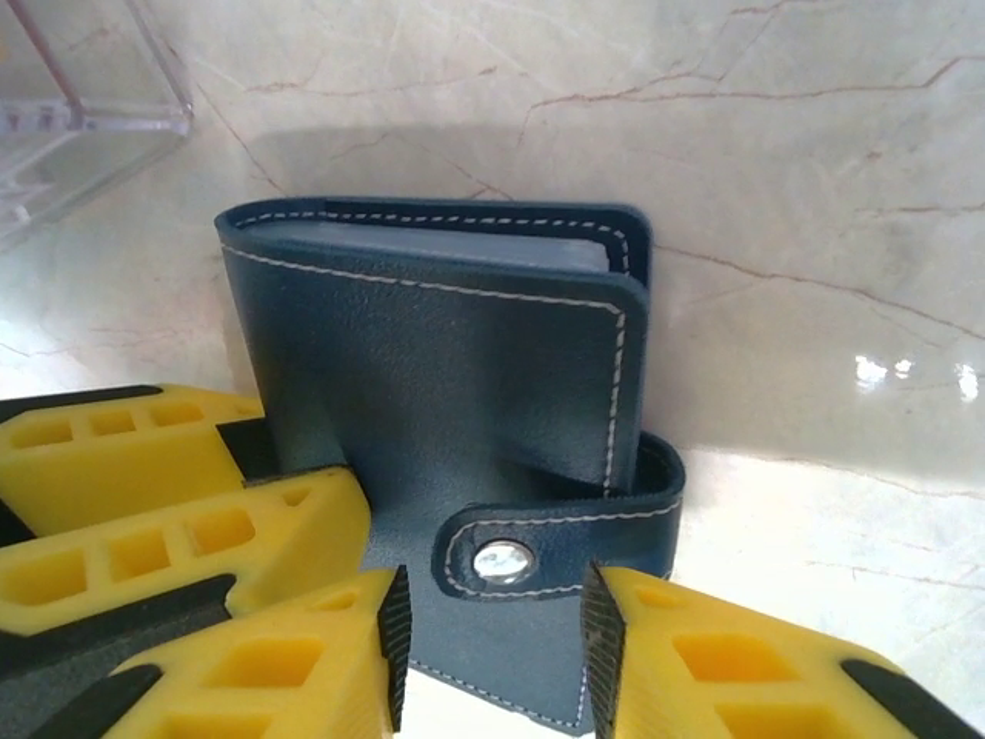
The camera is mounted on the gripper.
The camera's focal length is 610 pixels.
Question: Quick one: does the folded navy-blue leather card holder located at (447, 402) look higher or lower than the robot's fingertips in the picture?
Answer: The folded navy-blue leather card holder located at (447, 402) is higher in the picture.

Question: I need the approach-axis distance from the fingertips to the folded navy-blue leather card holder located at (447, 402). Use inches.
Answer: About 0.7 in.

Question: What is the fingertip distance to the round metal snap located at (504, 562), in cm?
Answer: Close to 0.7 cm.

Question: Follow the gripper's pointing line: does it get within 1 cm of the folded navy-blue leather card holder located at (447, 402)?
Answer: No

